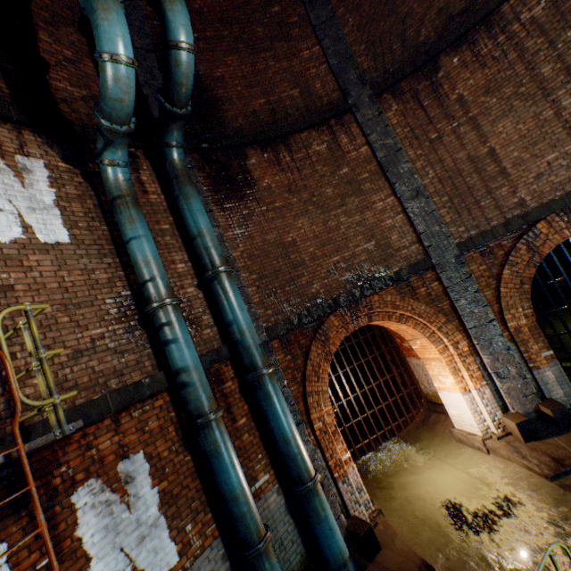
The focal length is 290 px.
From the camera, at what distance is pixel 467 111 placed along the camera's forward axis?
7383mm

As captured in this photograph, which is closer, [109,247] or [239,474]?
[239,474]

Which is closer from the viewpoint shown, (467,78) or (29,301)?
(29,301)

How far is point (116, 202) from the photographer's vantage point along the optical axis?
502 centimetres

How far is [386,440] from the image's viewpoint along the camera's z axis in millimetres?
9578

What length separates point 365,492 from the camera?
20.6 feet

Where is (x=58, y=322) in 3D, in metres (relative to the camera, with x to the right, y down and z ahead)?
(-3.22, 0.53, 4.05)

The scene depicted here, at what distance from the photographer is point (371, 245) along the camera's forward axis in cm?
772

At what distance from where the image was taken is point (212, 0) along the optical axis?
7629mm

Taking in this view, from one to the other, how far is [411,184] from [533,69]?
11.5ft

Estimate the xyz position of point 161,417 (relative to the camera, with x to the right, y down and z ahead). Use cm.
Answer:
(-198, 211, 459)

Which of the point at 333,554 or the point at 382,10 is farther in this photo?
the point at 382,10

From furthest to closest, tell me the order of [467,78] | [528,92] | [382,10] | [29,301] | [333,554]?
[382,10], [467,78], [528,92], [333,554], [29,301]

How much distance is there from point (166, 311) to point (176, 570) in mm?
3600

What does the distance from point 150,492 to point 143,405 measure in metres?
1.18

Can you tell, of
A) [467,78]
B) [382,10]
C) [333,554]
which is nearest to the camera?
[333,554]

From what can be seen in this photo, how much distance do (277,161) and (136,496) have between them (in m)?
7.67

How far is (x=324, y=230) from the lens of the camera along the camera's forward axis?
768 centimetres

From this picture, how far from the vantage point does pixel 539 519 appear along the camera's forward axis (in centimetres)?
513

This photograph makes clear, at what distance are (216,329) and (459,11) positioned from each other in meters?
9.89

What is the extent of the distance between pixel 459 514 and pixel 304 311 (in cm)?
527

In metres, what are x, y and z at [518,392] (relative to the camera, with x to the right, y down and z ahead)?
(5.60, 2.56, 6.86)

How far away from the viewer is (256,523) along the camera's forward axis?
437 centimetres
